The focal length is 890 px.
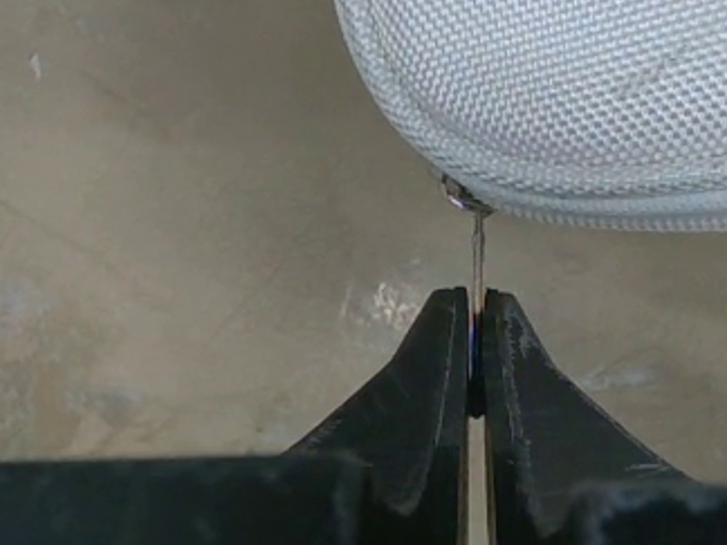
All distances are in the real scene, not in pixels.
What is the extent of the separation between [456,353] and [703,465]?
0.127m

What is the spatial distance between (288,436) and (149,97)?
0.345ft

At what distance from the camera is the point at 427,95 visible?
12.9cm

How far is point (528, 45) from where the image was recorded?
12.1 centimetres

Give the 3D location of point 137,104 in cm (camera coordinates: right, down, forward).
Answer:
(-6.5, -4.9, 26.5)

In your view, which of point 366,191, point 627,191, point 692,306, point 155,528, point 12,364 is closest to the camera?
point 155,528

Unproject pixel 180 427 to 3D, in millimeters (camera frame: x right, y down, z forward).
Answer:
(-52, 44, 267)

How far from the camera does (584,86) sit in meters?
0.118

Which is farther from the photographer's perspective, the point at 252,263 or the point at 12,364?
the point at 12,364

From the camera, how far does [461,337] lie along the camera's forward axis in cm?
11.9

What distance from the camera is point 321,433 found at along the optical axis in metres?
0.090

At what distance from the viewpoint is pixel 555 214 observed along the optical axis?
0.417 feet

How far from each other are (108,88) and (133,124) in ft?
0.045

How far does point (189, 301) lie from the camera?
263mm

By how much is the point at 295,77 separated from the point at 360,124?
24 mm

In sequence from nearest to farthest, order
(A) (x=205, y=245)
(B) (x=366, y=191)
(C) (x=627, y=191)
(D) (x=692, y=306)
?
(C) (x=627, y=191), (D) (x=692, y=306), (B) (x=366, y=191), (A) (x=205, y=245)

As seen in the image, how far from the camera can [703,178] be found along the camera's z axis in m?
0.115

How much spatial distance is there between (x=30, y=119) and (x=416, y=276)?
0.132 m

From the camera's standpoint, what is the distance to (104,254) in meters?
0.273

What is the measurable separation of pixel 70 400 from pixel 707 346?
0.612 feet

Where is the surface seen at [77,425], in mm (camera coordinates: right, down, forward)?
(-84, 45, 281)

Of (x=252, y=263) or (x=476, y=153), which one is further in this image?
(x=252, y=263)

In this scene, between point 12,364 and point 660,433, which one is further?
point 12,364
